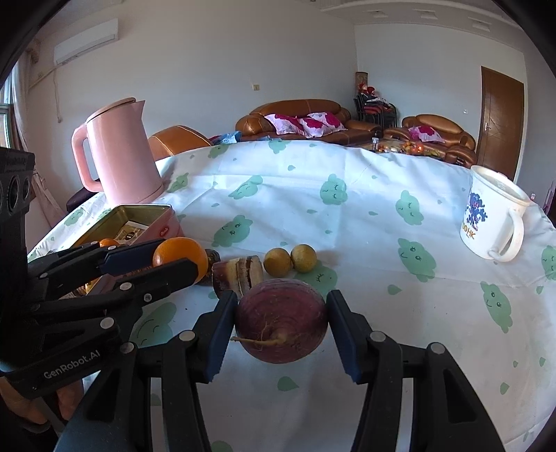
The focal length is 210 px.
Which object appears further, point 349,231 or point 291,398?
point 349,231

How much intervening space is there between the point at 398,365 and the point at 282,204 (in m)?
0.269

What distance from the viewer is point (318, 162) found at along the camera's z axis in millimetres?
341

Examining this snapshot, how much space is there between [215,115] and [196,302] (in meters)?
2.701

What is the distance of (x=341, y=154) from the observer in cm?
33.0

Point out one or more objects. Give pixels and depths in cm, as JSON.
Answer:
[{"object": "purple fruit", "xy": [281, 321], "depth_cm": 9.3}, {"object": "cut brown chunk", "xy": [240, 276], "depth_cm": 15.5}]

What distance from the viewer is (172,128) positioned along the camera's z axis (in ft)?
4.112

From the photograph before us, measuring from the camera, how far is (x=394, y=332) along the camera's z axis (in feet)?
0.453

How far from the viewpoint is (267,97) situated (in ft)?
8.301

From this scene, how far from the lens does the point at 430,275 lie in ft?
0.575

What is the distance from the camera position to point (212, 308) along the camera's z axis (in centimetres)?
17.5

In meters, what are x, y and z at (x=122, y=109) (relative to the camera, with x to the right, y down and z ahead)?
(-0.295, -0.243, 0.258)

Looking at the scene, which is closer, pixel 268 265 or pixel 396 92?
pixel 268 265

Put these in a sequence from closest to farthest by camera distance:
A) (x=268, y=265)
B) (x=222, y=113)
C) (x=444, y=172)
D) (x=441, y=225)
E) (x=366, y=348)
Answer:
(x=366, y=348)
(x=268, y=265)
(x=441, y=225)
(x=444, y=172)
(x=222, y=113)

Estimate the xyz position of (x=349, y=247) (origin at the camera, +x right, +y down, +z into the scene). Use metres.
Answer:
(0.074, 0.009, 0.222)

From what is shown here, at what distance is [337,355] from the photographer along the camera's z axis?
0.435 ft

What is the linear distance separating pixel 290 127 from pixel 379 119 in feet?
6.775

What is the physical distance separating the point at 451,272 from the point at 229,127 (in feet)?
9.234
